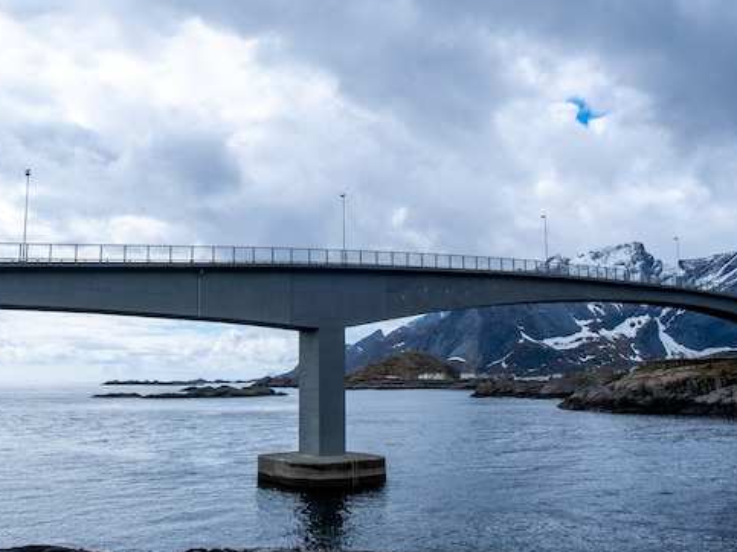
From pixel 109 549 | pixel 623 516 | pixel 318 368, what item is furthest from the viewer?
pixel 318 368

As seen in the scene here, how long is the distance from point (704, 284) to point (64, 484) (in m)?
55.6

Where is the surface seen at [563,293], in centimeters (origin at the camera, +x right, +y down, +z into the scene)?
(1365, 123, 5185)

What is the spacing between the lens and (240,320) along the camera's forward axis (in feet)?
128

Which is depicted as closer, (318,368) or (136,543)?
(136,543)

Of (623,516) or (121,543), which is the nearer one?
(121,543)

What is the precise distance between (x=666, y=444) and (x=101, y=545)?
51.6 meters

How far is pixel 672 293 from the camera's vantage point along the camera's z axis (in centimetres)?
6181

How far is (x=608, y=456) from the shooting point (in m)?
55.9

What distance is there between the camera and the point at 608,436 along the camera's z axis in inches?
2910

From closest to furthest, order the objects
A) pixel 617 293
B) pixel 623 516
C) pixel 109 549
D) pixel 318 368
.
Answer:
pixel 109 549 → pixel 623 516 → pixel 318 368 → pixel 617 293

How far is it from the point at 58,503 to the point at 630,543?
26821mm

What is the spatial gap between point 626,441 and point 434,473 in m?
29.6

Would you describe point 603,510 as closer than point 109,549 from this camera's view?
No

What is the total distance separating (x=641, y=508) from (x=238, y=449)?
1474 inches

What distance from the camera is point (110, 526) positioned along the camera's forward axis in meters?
31.1

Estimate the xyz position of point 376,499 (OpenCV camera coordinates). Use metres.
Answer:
(0.36, 10.98, 35.95)

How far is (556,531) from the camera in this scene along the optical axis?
29.8m

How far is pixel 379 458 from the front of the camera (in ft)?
131

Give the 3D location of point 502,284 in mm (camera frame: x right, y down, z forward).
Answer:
(8763, 553, 48251)

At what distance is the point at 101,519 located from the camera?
1284 inches

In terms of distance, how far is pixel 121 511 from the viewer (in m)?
34.2

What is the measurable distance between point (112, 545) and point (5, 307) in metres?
13.8
